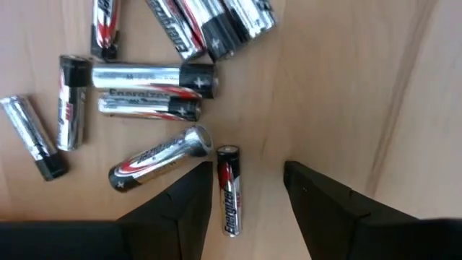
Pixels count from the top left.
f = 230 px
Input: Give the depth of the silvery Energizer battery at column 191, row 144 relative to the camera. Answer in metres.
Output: 0.093 metres.
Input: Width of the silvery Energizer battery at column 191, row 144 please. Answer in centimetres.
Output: 1.1 centimetres.
